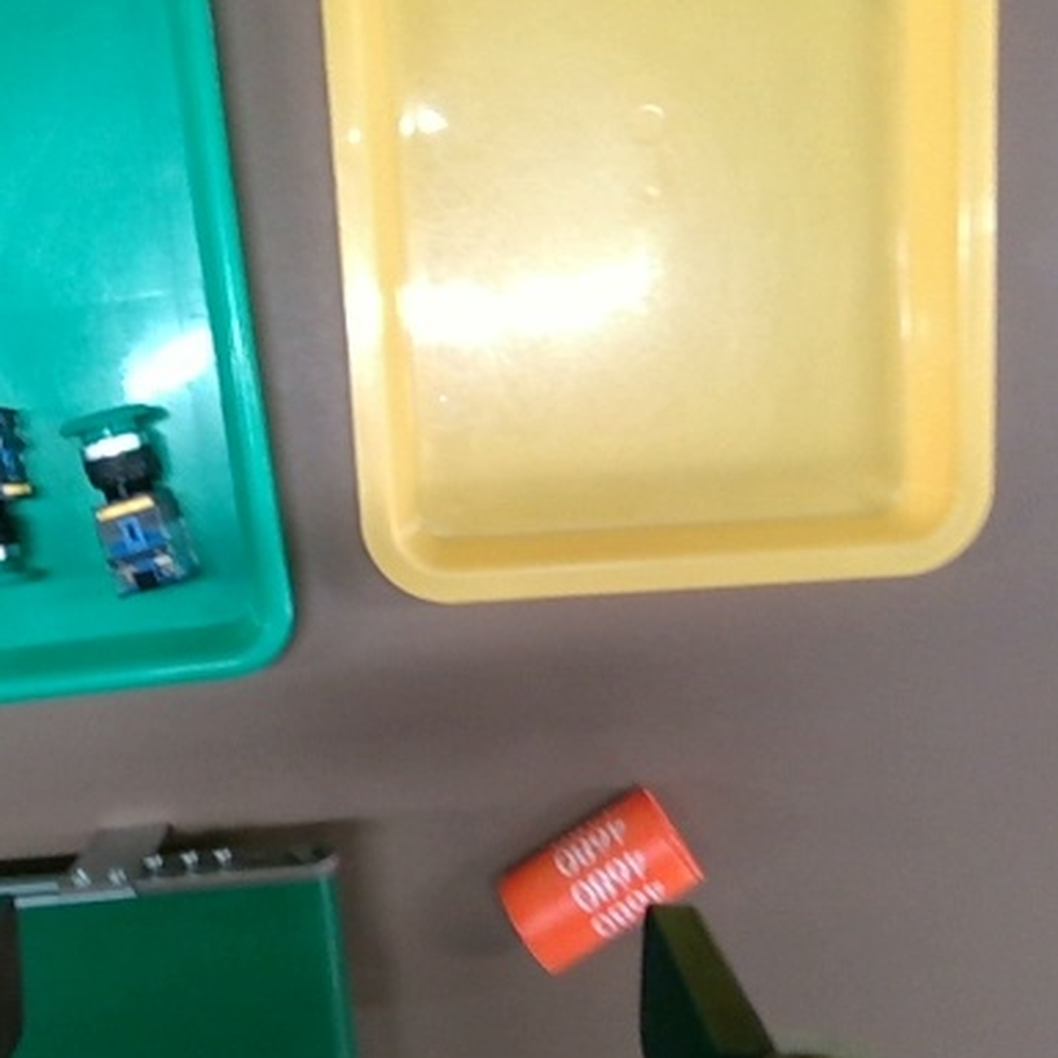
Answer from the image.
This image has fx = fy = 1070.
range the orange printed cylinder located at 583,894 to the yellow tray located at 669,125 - 33.2 cm
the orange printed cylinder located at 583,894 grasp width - 4.7 cm
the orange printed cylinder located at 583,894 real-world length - 8.2 cm
